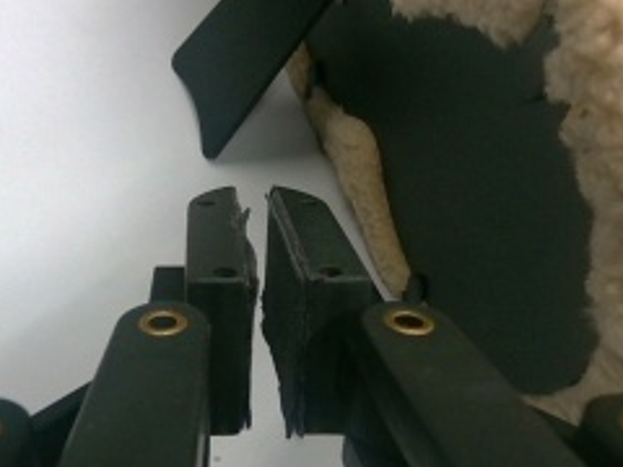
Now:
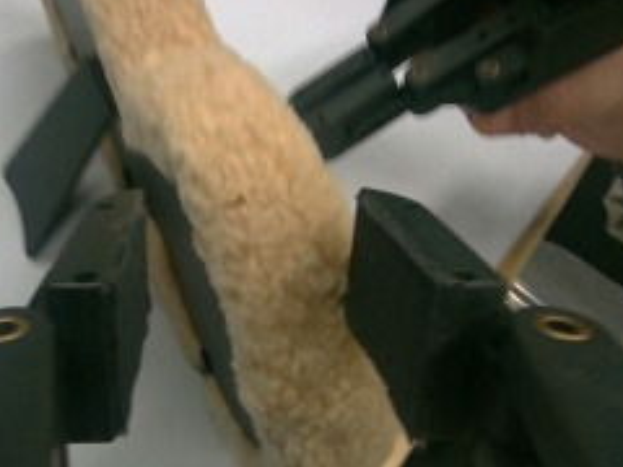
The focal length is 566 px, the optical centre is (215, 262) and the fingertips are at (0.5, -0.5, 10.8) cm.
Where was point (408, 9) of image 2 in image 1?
out of view
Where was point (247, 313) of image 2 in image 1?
out of view
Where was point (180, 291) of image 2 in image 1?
[389, 206]
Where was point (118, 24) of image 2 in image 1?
out of view
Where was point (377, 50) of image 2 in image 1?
out of view
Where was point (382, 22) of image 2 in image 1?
out of view
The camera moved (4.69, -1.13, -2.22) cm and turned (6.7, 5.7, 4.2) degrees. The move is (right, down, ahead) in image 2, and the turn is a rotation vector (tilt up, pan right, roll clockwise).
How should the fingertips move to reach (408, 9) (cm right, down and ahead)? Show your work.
Match in image 1: out of view, so can't triangulate
Depth by eye ~ 21.4 cm
Right of the camera ~ 7.4 cm
Down from the camera ~ -9.7 cm
Offset = (right, down, depth) - fingertips = (7.4, -9.7, 21.4) - (0.5, -0.5, 10.8) = (6.9, -9.2, 10.6) cm
Would the fingertips close on that exact spot? no
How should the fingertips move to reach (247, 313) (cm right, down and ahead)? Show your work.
Match in image 1: out of view, so can't triangulate
Depth by eye ~ 10.4 cm
Right of the camera = (x - centre x) * depth / focal length = (247 - 215) * 10.4 / 566 = 0.6 cm
Down from the camera = (y - centre y) * depth / focal length = (313 - 262) * 10.4 / 566 = 0.9 cm
Offset = (right, down, depth) - fingertips = (0.6, 0.9, 10.4) - (0.5, -0.5, 10.8) = (0.1, 1.4, -0.4) cm
Would the fingertips close on that exact spot? maybe
